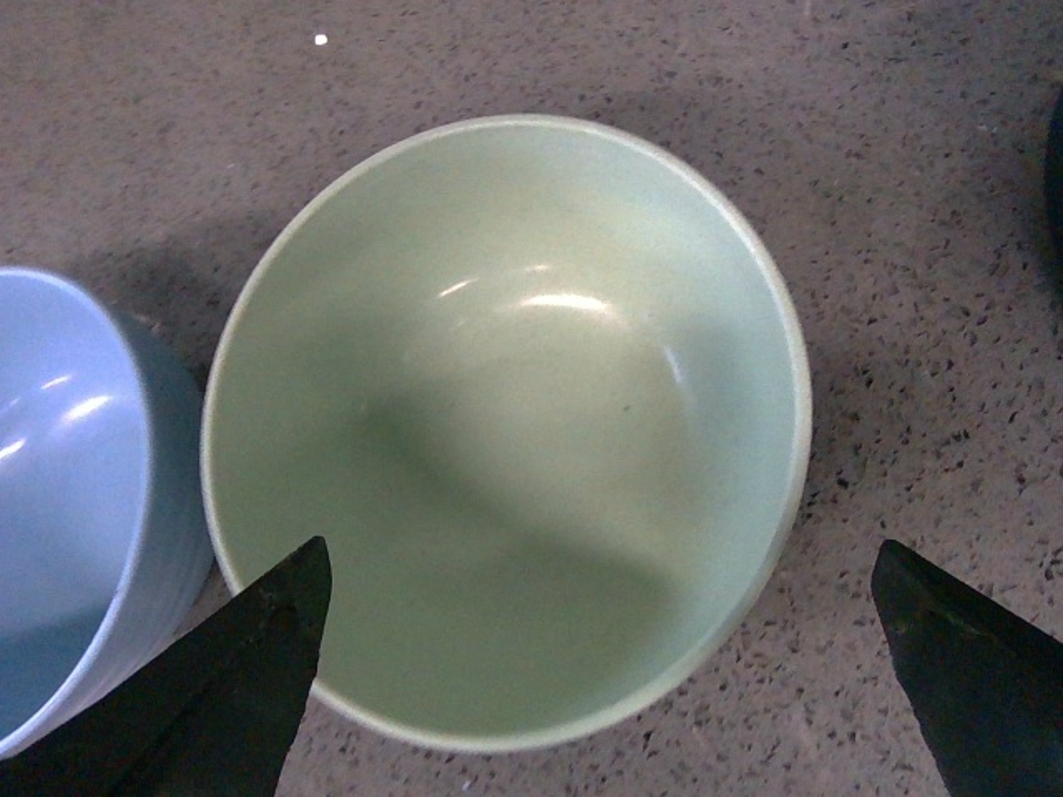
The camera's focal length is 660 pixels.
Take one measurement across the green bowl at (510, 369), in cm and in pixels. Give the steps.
Real span ≈ 12.0 cm
Opposite edges: (323, 193), (695, 668)
Span in pixels = √((695 − 323)² + (668 − 193)²) = 603 px
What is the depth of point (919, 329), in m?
0.16
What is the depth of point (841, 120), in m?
0.18
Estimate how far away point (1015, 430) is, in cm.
15.3
